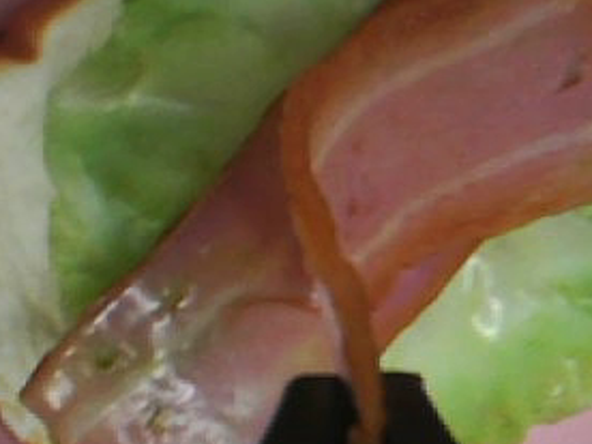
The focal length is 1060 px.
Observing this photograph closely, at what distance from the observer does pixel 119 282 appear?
16.7cm

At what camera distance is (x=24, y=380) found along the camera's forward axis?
0.176m

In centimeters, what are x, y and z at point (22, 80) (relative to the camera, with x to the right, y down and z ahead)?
(-4.2, -2.2, 16.6)

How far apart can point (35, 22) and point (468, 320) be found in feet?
0.290

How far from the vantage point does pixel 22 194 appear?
0.552 feet

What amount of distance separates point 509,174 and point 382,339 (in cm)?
3.6

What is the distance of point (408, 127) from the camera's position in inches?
6.46

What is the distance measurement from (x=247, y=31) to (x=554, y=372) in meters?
0.085

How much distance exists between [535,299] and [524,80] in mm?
42

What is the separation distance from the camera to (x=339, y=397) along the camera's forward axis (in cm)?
11.1

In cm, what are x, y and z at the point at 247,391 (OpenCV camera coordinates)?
(-0.8, 2.7, 17.4)

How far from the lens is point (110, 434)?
172 millimetres

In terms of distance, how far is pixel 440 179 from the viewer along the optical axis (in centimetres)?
16.7

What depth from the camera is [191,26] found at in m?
0.165

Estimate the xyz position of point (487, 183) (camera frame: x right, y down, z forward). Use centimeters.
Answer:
(3.1, -0.6, 17.0)

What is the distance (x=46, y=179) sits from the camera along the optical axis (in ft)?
0.550

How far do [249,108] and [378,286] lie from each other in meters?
0.035
